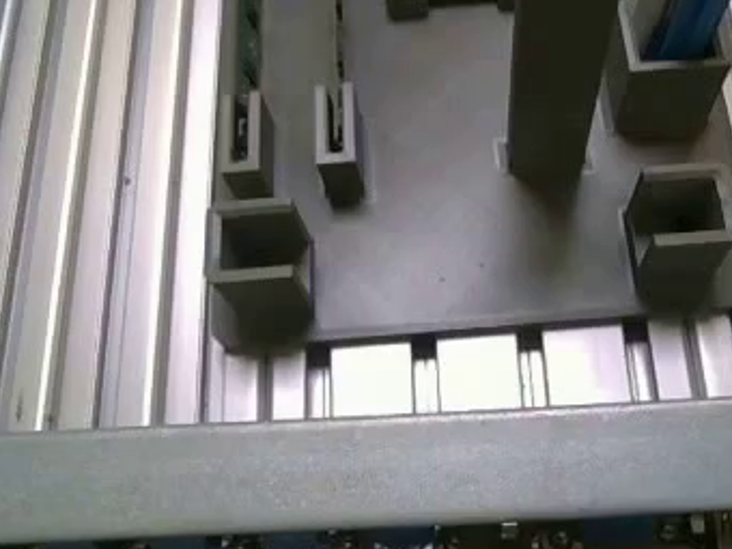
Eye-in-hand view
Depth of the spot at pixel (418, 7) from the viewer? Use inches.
14.4 in.
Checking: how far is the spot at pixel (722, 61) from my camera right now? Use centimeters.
29.9 cm.
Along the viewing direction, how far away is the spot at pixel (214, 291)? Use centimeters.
32.2 cm.
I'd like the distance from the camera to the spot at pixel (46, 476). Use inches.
5.2 in.
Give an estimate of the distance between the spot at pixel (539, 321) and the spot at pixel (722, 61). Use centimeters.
11.7 cm.
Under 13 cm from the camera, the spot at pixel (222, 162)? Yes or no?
No.
